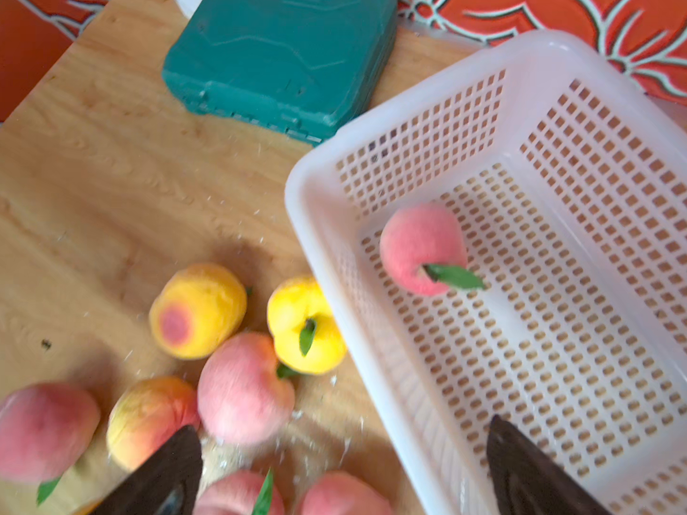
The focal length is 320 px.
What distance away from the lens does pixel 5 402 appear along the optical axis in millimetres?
271

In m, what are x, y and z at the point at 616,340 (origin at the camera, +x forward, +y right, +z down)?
(0.276, 0.237, 0.067)

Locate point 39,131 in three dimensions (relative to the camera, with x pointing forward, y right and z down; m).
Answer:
(0.455, -0.432, -0.167)

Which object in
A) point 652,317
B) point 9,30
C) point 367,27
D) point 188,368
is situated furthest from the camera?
point 9,30

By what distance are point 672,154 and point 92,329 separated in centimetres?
54.4

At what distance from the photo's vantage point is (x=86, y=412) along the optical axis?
0.301m

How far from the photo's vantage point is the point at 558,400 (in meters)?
0.270

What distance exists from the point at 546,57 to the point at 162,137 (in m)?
0.435

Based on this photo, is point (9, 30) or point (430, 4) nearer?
point (430, 4)

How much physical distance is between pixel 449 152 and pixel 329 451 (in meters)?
0.284

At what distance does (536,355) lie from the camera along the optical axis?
28.0cm

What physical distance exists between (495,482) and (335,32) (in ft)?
1.313

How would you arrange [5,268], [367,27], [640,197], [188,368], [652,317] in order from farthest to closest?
[5,268], [367,27], [188,368], [652,317], [640,197]

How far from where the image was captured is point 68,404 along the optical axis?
0.288 meters

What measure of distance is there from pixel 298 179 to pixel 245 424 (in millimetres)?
178

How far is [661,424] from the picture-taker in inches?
9.97

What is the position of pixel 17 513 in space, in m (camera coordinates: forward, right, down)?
(0.311, -0.317, 0.233)

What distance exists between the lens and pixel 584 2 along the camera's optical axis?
331mm

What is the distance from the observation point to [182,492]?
8.6cm

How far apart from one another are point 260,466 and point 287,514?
0.143 ft

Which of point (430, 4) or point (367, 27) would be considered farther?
point (430, 4)

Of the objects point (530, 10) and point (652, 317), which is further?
point (530, 10)

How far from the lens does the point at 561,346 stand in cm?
27.9
